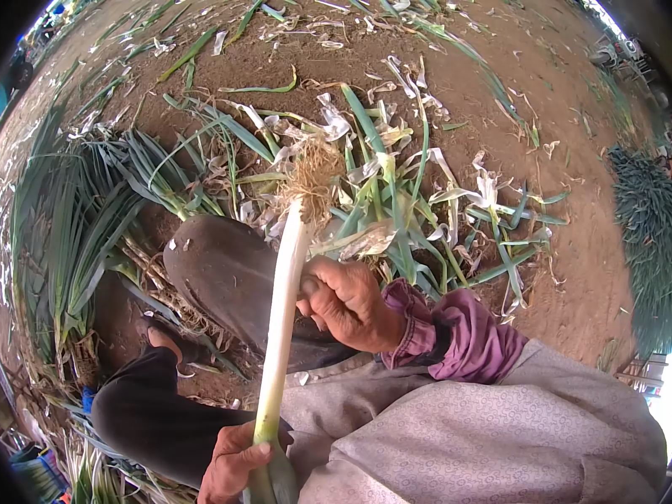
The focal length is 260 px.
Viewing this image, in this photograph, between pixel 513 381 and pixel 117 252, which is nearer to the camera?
pixel 513 381

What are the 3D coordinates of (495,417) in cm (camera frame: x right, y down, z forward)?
(14.2, 14.9, 16.4)

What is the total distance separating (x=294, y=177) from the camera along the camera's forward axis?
69.2 centimetres

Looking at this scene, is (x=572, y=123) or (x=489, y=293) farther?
(x=572, y=123)

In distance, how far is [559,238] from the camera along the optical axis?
2.723 ft

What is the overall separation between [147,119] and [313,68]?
655 millimetres

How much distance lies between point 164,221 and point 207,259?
564 millimetres

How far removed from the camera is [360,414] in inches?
10.04

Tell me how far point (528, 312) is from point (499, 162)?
579 mm

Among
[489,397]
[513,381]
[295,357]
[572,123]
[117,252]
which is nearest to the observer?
[489,397]

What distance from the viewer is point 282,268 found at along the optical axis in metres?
0.20

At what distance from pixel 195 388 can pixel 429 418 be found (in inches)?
28.52

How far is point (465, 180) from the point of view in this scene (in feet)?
2.50

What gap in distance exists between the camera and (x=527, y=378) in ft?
0.67

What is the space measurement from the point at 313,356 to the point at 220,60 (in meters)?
1.11

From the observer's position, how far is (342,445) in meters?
0.21

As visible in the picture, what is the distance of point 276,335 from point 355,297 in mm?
74

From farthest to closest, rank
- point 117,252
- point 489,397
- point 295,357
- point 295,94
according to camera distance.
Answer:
point 295,94
point 117,252
point 295,357
point 489,397

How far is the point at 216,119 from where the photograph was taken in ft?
2.22

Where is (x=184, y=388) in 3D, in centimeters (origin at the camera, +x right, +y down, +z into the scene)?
(-47.5, 41.6, 61.8)

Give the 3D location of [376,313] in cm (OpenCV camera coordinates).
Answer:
(3.4, 5.3, 21.5)

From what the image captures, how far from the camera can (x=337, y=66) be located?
0.76m

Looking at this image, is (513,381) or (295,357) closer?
(513,381)
